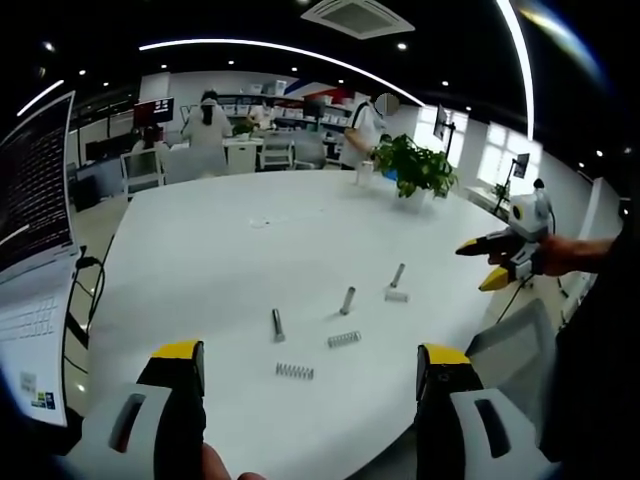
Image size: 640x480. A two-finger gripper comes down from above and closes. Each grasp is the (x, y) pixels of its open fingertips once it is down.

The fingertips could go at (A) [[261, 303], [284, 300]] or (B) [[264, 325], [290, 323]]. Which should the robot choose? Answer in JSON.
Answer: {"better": "B", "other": "misses"}

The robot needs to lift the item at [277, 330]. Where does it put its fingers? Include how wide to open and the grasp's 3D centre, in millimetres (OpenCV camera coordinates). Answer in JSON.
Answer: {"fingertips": [[267, 325], [288, 323]], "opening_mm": 34, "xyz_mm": [-60, 121, 322]}

